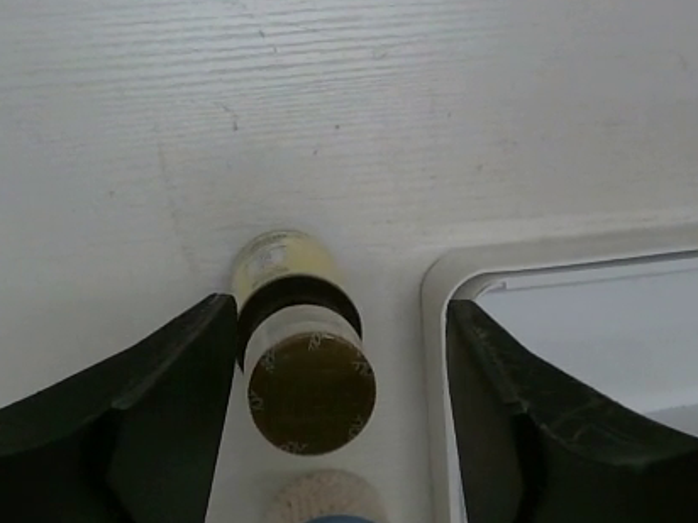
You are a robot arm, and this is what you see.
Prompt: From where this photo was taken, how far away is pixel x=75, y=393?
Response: Around 90 millimetres.

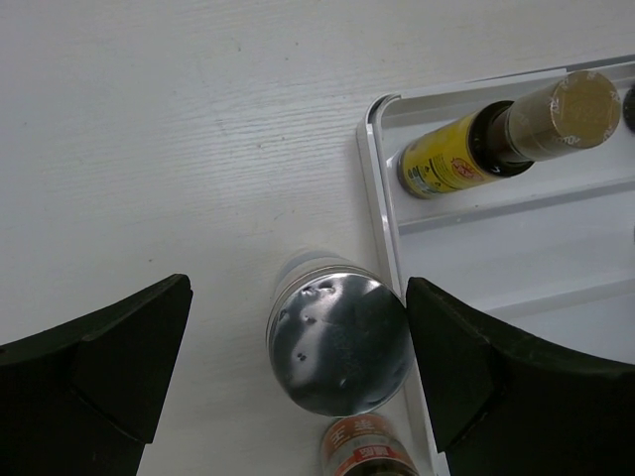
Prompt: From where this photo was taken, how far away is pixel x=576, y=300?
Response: Around 304 millimetres.

